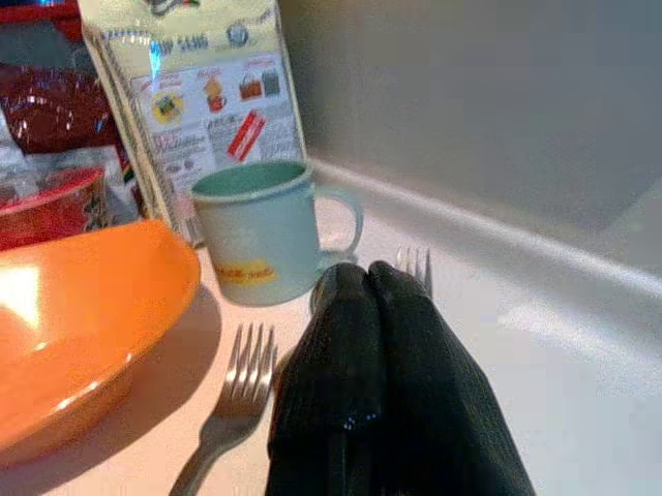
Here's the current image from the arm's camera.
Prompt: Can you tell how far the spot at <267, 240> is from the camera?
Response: 26.0 centimetres

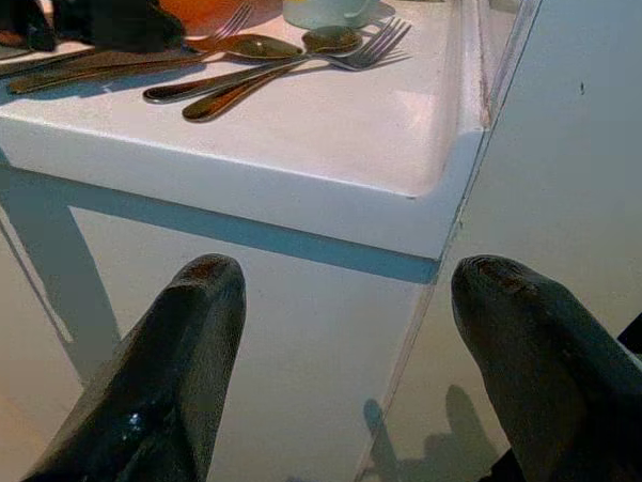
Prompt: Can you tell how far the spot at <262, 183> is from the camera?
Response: 20.8 centimetres

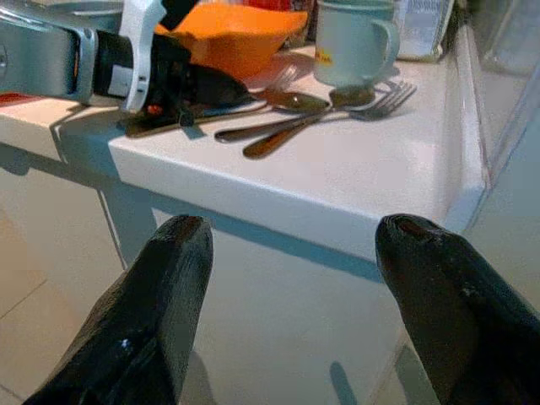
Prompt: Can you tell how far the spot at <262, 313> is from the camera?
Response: 33.1 centimetres

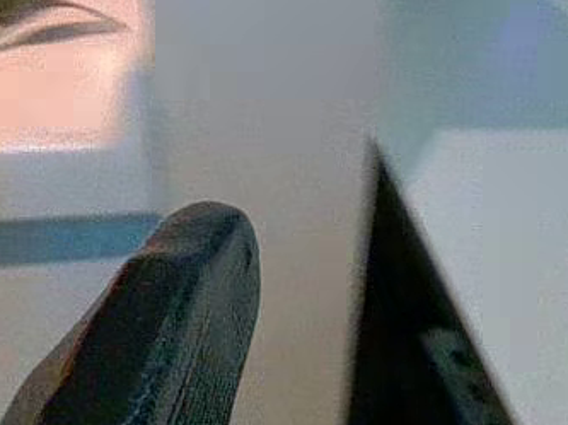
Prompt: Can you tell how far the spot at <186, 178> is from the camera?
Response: 30.3 centimetres

